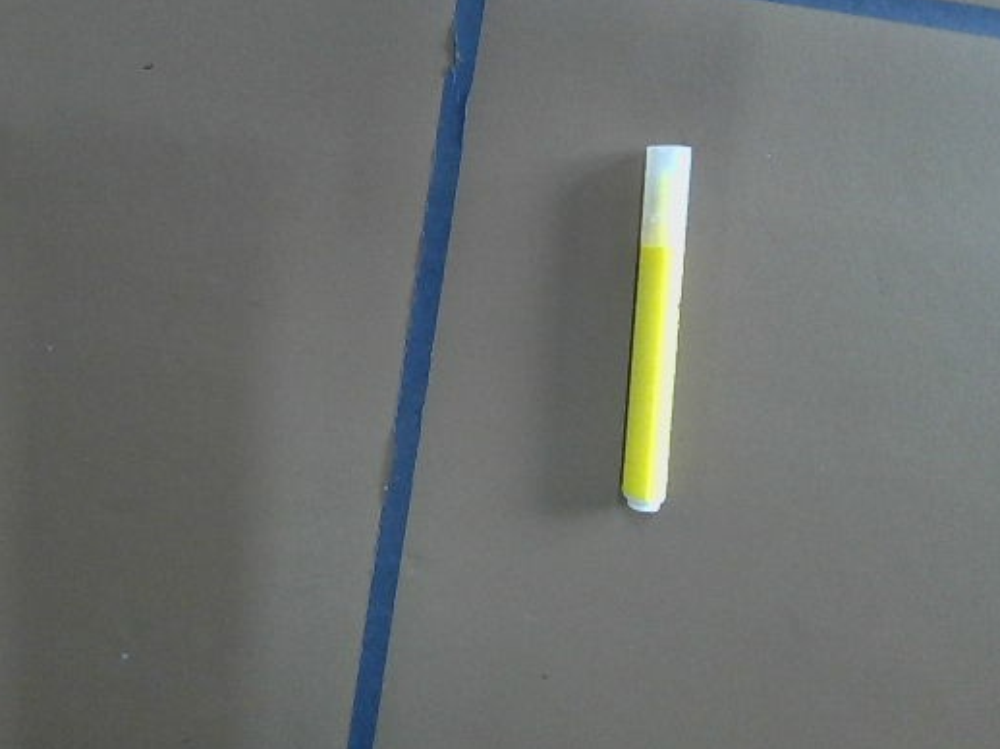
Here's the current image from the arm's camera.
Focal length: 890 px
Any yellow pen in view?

yes

